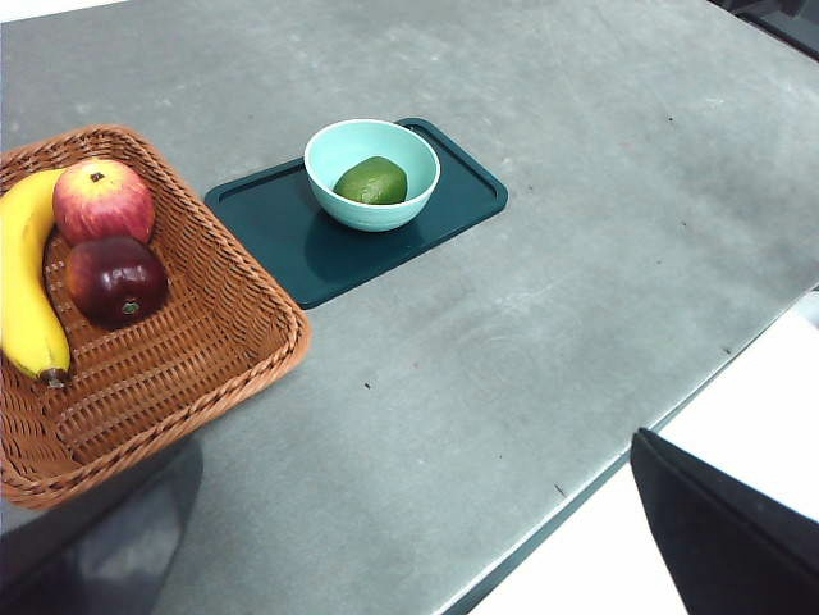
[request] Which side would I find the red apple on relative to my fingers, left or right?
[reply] left
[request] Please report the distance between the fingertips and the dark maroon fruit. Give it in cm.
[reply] 34.9 centimetres
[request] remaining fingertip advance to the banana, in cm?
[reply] 28.0 centimetres
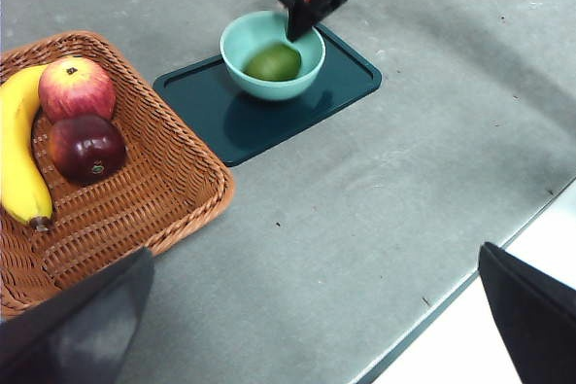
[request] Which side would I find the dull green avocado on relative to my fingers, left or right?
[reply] left
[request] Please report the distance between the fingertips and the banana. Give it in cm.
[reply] 38.3 centimetres
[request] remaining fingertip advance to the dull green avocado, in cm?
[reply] 42.5 centimetres
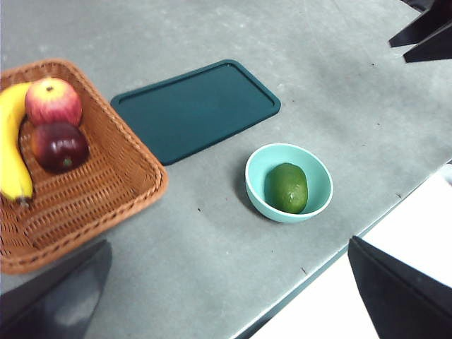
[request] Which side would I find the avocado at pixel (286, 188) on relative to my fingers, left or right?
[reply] right
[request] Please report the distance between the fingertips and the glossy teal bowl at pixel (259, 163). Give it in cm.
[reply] 34.7 centimetres
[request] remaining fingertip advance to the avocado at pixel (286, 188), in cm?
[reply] 29.5 centimetres
